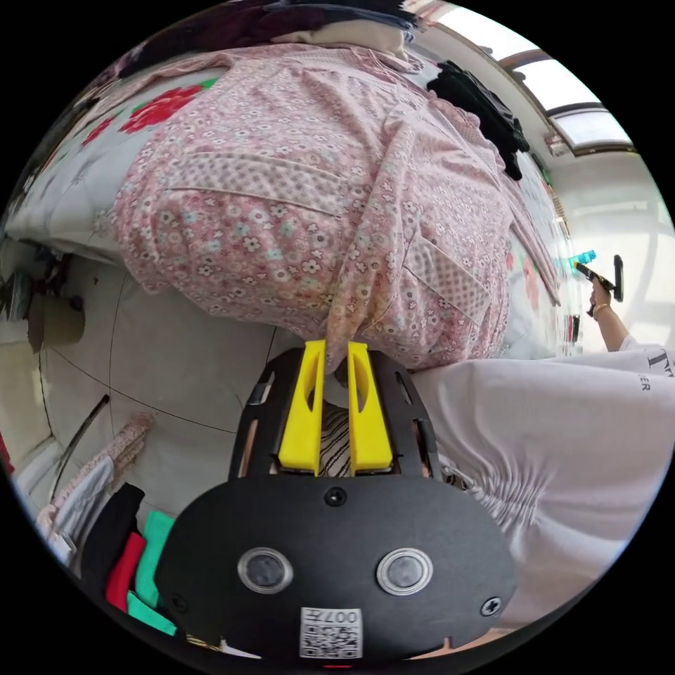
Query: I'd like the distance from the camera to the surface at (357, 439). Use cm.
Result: It's about 6.7 cm away.
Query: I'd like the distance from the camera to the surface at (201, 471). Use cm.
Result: It's about 89.2 cm away.
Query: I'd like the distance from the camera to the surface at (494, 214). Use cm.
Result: It's about 25.6 cm away.
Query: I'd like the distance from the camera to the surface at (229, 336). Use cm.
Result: It's about 95.0 cm away.
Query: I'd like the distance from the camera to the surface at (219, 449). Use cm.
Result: It's about 95.4 cm away.
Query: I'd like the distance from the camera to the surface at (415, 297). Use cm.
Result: It's about 20.8 cm away.
